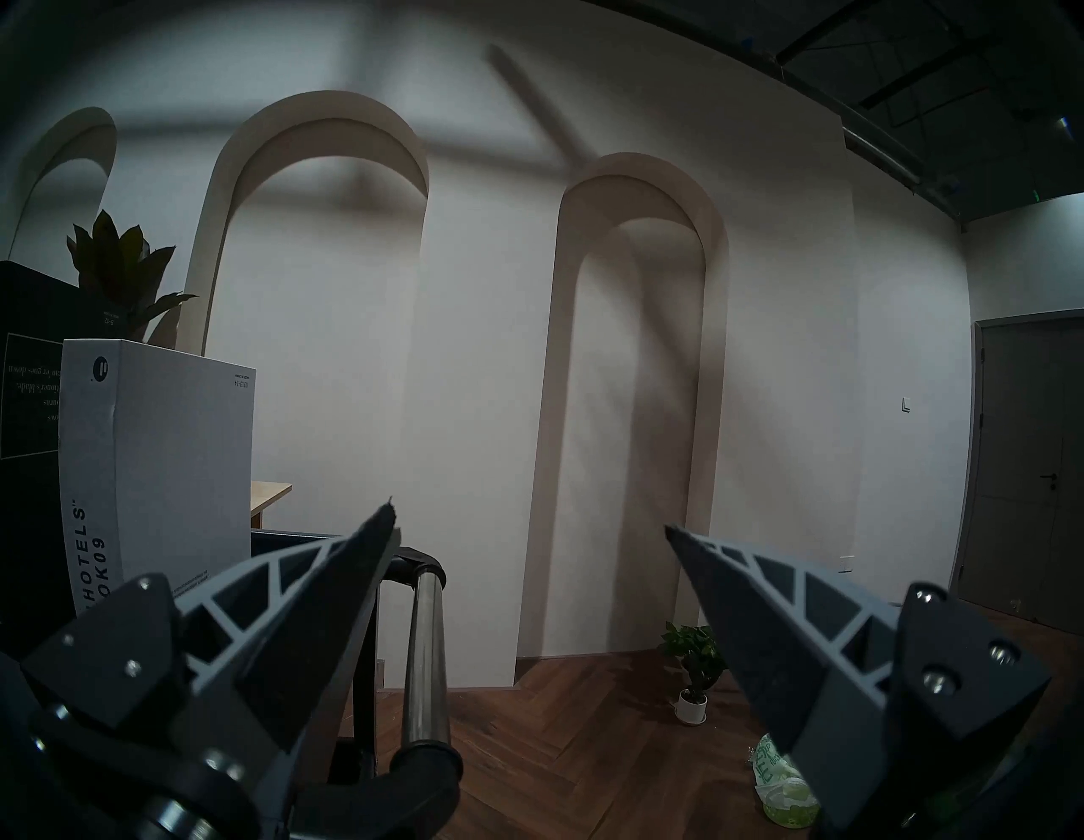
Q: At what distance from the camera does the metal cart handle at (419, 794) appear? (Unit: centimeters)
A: 14.4 centimeters.
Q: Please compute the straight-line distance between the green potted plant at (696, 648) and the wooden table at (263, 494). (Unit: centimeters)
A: 158.8 centimeters.
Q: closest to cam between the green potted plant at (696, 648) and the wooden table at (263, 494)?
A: The wooden table.
